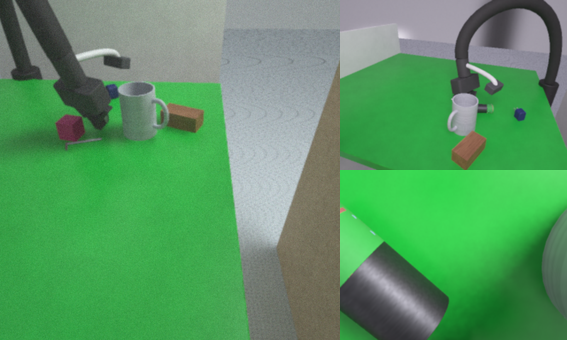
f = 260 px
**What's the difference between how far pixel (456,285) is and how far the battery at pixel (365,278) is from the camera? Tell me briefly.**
By about 3.5 centimetres.

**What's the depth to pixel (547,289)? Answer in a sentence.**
It's 12.7 centimetres away.

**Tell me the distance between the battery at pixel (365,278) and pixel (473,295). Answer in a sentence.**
The distance is about 5.7 centimetres.

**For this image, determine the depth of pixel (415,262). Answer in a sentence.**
The camera is 12.6 centimetres from pixel (415,262).

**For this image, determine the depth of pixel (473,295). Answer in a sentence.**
Pixel (473,295) sits about 13.1 centimetres away.

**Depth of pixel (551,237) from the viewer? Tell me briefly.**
Roughly 12.1 centimetres.

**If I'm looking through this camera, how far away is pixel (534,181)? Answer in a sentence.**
It's about 11.8 centimetres away.

